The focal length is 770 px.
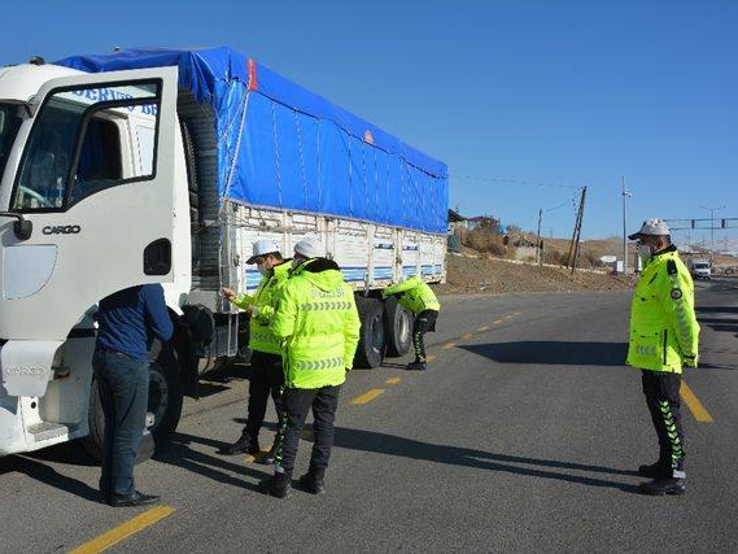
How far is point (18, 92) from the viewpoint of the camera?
5131 millimetres

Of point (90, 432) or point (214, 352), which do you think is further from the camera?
point (214, 352)

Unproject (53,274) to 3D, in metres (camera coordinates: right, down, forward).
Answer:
(-2.03, -0.02, 4.91)

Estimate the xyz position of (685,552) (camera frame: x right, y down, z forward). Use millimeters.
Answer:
(1783, 1550, 4368)

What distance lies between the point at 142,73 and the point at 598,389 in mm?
6963

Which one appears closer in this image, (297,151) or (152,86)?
(152,86)

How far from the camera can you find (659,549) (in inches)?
173

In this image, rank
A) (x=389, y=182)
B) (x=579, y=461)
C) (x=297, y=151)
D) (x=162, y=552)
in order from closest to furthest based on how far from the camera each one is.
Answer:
1. (x=162, y=552)
2. (x=579, y=461)
3. (x=297, y=151)
4. (x=389, y=182)

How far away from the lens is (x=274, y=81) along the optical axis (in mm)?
7824

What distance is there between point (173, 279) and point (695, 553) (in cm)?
347

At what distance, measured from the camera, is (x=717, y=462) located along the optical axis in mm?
6230

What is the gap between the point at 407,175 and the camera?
13.2m

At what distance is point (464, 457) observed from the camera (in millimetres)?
6339

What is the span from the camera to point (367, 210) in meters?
10.9

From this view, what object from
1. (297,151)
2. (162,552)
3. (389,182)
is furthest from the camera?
(389,182)

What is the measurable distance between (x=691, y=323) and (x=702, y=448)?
1.97 m

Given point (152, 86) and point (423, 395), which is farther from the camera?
point (423, 395)

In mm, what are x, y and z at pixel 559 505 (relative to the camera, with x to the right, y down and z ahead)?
(1269, 1521, 5148)

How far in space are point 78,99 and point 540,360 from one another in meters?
9.03

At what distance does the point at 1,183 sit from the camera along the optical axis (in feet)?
16.4

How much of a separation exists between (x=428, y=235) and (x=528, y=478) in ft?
29.6

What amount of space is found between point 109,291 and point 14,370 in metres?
0.75

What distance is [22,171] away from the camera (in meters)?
5.04
